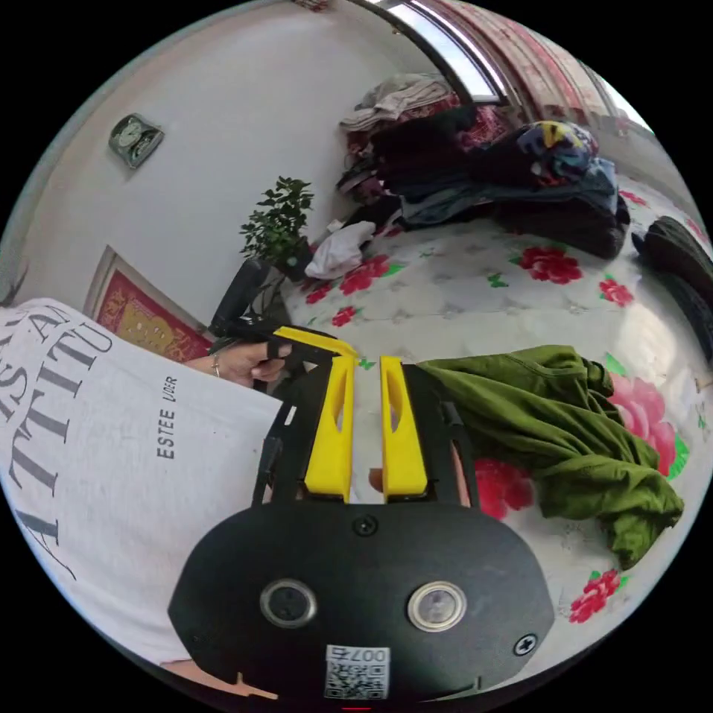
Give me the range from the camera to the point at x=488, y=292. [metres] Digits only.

0.44

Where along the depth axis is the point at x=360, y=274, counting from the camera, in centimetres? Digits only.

83

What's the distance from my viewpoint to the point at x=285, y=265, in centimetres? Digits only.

96

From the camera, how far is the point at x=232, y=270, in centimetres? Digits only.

128

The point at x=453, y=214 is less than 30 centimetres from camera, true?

no

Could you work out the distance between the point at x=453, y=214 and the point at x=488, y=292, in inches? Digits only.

18

